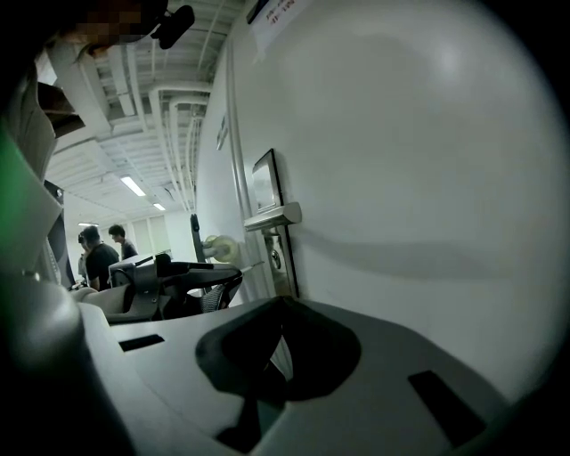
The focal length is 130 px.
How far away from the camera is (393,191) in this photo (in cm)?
9.8

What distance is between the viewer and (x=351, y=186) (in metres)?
0.129

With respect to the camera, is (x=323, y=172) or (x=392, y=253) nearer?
(x=392, y=253)

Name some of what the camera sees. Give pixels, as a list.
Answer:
- key (253, 263)

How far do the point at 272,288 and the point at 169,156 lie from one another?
2.241m

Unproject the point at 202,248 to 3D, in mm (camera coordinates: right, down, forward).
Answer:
(-317, 75, 468)

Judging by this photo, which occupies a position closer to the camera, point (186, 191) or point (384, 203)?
point (384, 203)

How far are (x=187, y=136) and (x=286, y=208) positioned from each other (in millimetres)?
1818

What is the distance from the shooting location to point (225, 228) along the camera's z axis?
729 mm

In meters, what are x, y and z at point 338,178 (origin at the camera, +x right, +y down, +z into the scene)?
(0.059, -0.055, 0.138)

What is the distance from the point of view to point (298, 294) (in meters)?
0.242

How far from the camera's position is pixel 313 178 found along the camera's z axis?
0.540 ft

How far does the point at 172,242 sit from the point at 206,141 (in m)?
5.646

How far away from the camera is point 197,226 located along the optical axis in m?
0.448

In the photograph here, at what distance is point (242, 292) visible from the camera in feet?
2.503

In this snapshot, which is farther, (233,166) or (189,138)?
(189,138)

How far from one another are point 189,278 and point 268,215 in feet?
0.454

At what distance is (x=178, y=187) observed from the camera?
2519 mm
